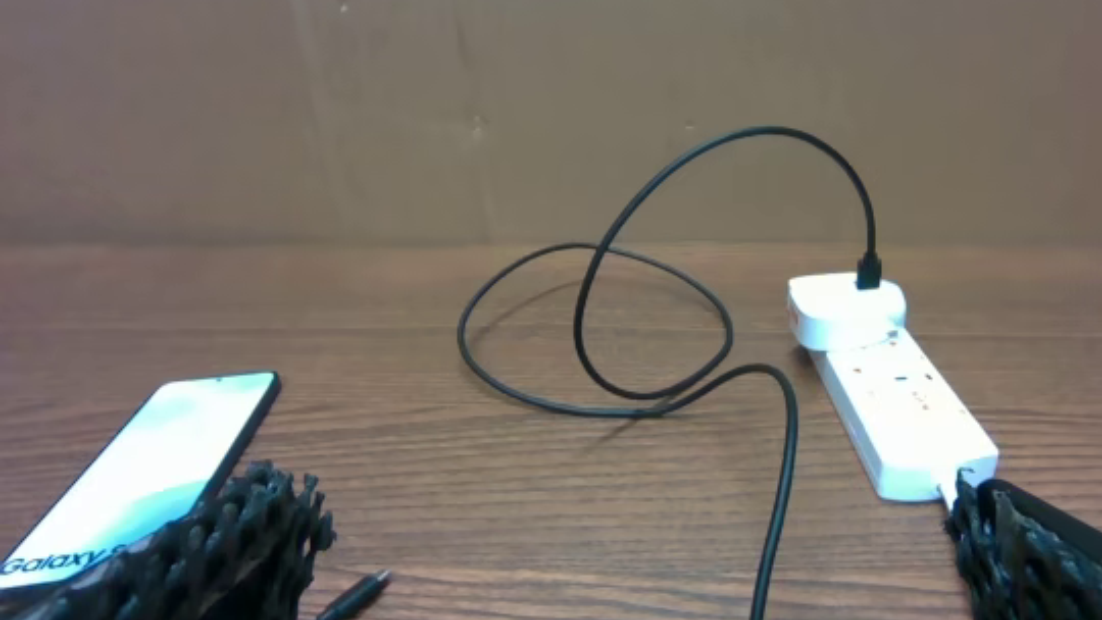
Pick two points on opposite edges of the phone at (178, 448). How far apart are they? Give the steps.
Actual span ≈ 14.9 cm
Opposite edges: (60, 581), (245, 374)
Apparent span = √((245 − 60)² + (581 − 374)²) = 278 px
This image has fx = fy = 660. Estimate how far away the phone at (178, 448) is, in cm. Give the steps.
Depth = focal length × actual span / apparent span = 660 × 14.9 / 278 = 35.4 cm
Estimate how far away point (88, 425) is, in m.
0.405
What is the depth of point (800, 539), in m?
0.315
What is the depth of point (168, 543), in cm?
6.9
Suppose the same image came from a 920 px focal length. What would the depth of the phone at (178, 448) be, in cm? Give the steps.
Depth = focal length × actual span / apparent span = 920 × 14.9 / 278 = 49.3 cm
